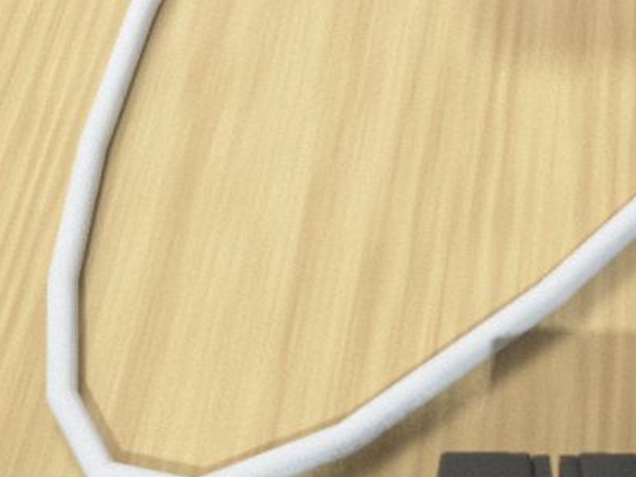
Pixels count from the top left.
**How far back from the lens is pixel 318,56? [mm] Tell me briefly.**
Looks like 162 millimetres.

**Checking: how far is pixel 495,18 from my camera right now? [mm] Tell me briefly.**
I'd estimate 159 millimetres.

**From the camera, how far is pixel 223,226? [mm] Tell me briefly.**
It's roughly 151 millimetres from the lens.

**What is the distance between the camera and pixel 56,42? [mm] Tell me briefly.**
Close to 173 millimetres.

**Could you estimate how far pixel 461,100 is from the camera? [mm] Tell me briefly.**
Looks like 154 millimetres.

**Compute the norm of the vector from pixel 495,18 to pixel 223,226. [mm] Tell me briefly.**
approx 49 millimetres

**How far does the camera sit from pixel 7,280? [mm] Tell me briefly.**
It's roughly 154 millimetres from the lens.

